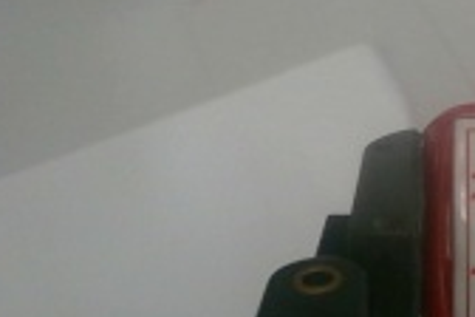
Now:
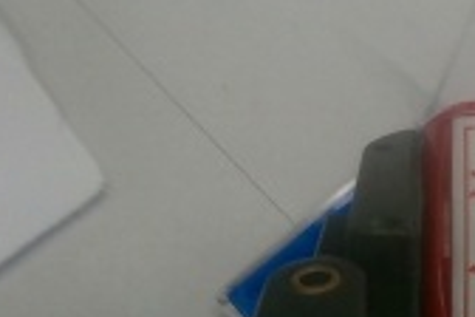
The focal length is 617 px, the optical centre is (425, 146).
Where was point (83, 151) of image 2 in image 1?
hidden
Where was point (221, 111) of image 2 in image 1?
out of view
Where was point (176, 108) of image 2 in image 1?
out of view
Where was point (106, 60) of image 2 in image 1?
out of view
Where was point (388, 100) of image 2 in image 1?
out of view
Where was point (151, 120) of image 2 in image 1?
out of view
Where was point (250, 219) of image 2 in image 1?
out of view
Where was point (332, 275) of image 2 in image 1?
on the gripper
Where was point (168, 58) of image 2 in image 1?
out of view
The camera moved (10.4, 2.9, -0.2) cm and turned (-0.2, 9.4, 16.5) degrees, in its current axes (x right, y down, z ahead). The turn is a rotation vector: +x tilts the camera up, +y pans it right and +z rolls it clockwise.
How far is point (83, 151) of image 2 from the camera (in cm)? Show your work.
In image 1: hidden, so can't triangulate
Estimated depth ~ 21.2 cm
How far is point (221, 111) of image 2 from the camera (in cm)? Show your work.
In image 1: out of view, so can't triangulate
Estimated depth ~ 22.2 cm
